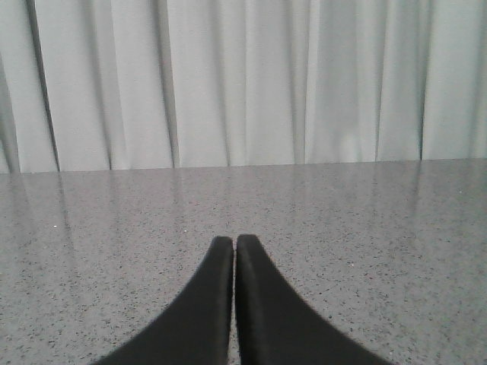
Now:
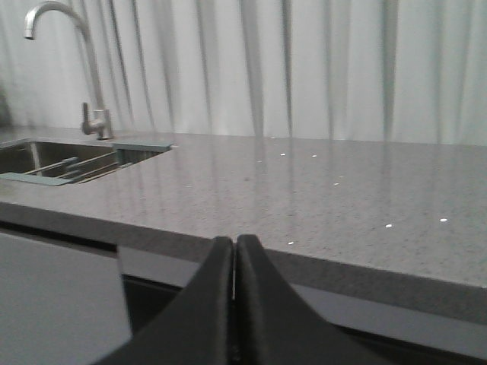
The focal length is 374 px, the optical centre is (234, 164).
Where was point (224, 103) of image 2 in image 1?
out of view
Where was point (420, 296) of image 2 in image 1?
out of view
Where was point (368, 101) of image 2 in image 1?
[146, 127]
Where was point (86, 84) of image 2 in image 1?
out of view
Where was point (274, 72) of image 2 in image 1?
[20, 92]
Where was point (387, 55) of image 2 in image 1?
[161, 72]
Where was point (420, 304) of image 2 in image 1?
out of view
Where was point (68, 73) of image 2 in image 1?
out of view
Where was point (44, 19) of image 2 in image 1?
out of view
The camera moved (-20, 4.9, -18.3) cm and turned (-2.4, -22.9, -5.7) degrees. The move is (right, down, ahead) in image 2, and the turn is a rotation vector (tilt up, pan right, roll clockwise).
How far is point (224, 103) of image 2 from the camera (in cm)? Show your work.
In image 1: out of view, so can't triangulate
Estimated depth: about 115.4 cm
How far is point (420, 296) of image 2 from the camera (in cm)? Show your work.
In image 1: out of view, so can't triangulate
Estimated depth: about 39.2 cm
